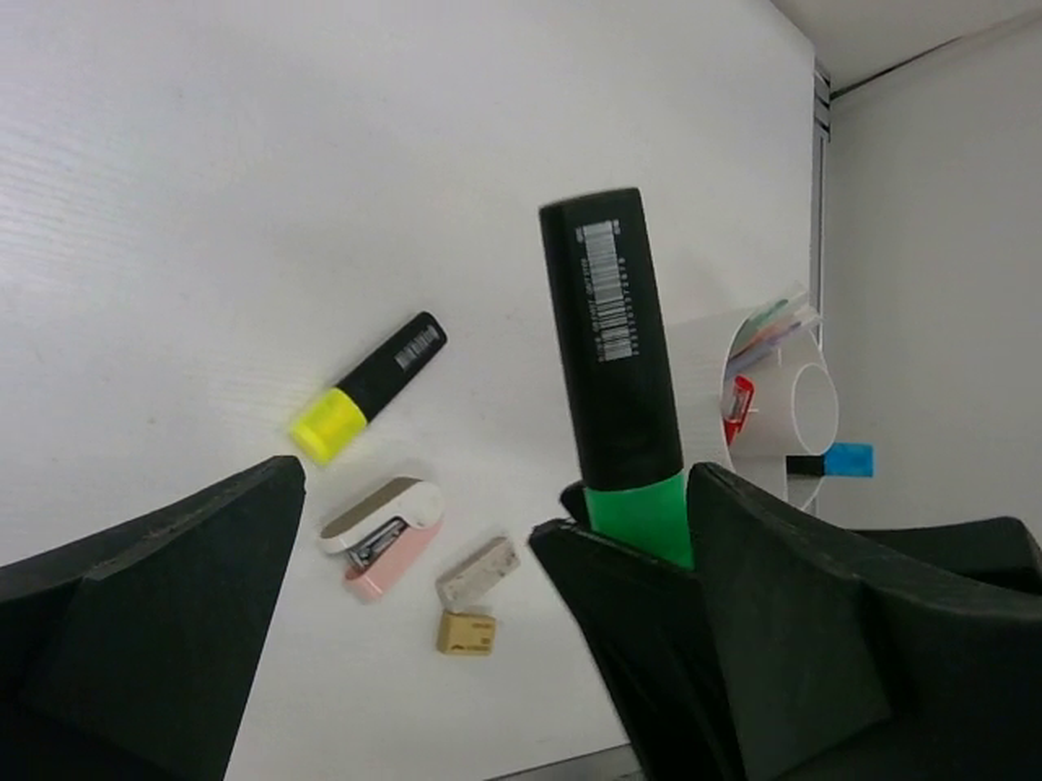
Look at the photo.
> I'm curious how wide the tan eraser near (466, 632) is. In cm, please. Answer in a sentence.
The real-world width of the tan eraser near (466, 632) is close to 2.3 cm.
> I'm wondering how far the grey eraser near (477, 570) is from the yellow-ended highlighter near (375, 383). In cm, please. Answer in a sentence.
A string stretched from the yellow-ended highlighter near (375, 383) to the grey eraser near (477, 570) would measure 12.8 cm.
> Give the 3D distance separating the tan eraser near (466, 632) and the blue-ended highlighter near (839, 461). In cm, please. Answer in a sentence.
distance from the tan eraser near (466, 632) to the blue-ended highlighter near (839, 461) is roughly 29.2 cm
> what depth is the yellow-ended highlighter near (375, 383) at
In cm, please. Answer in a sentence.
In camera coordinates, the yellow-ended highlighter near (375, 383) has a depth of 33.8 cm.
